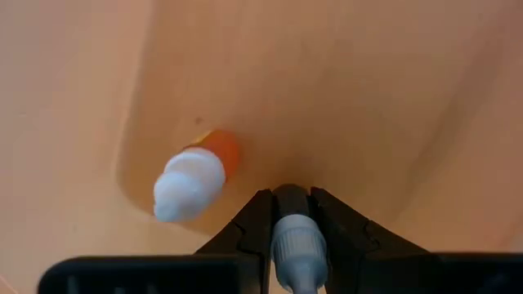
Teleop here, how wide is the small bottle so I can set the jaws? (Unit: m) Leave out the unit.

0.017

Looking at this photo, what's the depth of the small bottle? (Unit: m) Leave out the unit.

0.076

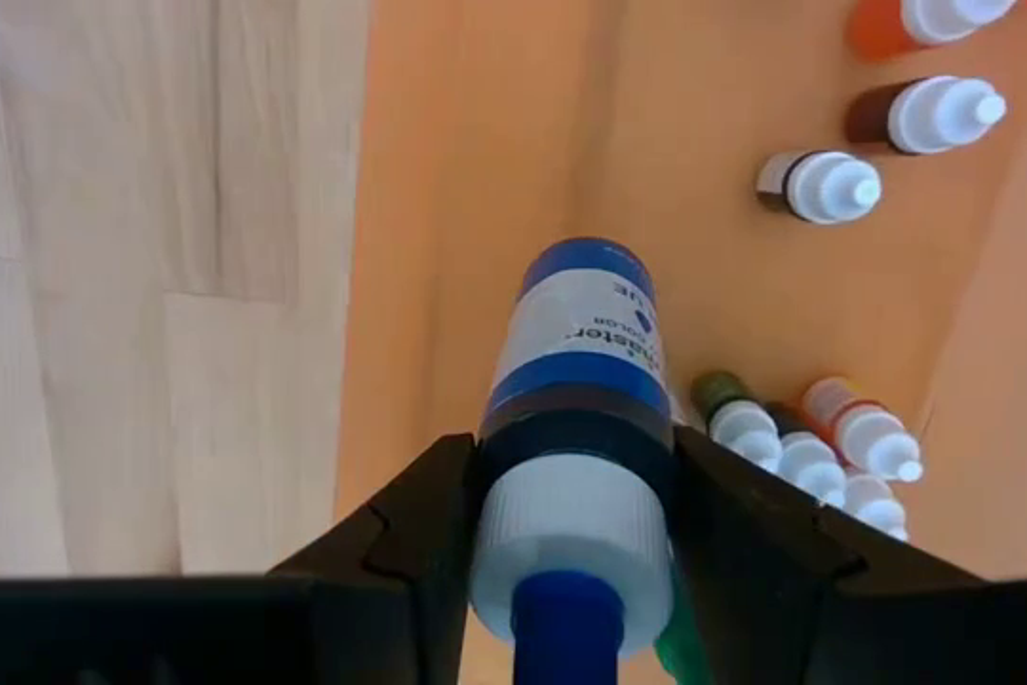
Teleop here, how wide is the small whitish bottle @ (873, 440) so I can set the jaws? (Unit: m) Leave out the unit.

0.018

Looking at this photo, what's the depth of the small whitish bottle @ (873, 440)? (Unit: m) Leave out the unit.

0.161

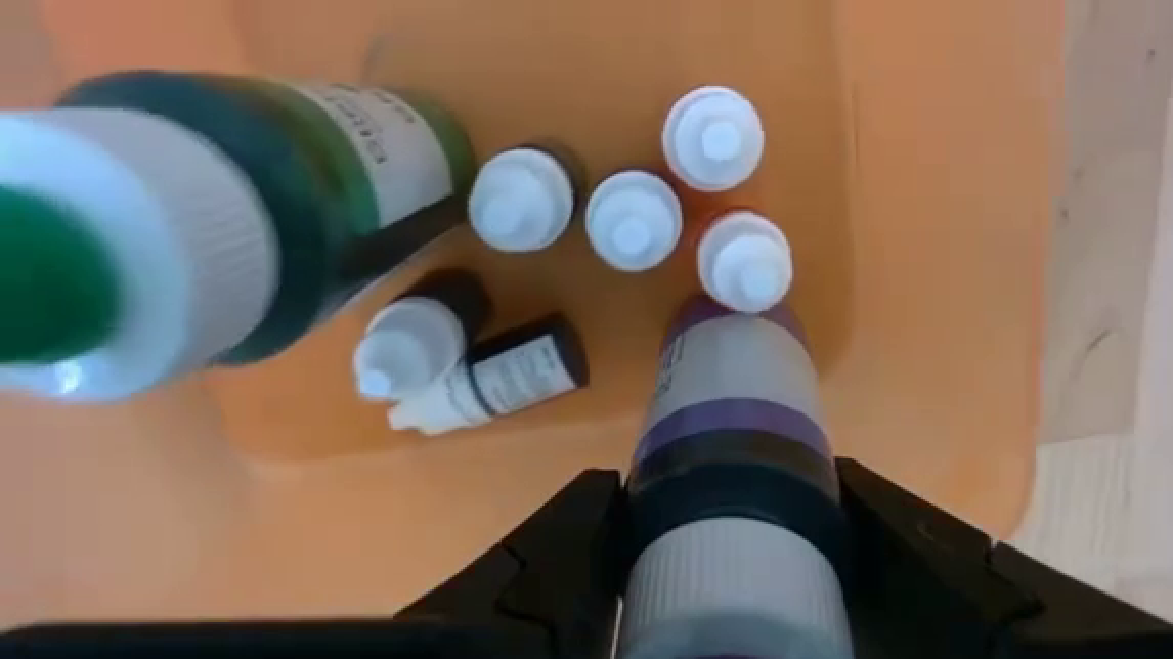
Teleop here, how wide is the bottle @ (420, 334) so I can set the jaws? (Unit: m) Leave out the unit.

0.016

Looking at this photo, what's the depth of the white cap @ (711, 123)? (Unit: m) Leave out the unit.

0.104

